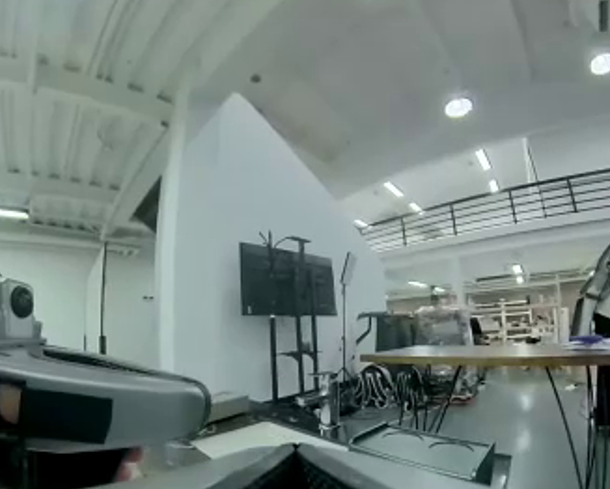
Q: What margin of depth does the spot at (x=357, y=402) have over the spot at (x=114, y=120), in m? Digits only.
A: 0.6
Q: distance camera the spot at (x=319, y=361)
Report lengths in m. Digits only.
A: 2.9
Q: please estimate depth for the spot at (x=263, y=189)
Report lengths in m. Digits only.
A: 3.1
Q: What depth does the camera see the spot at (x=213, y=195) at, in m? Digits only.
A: 1.6
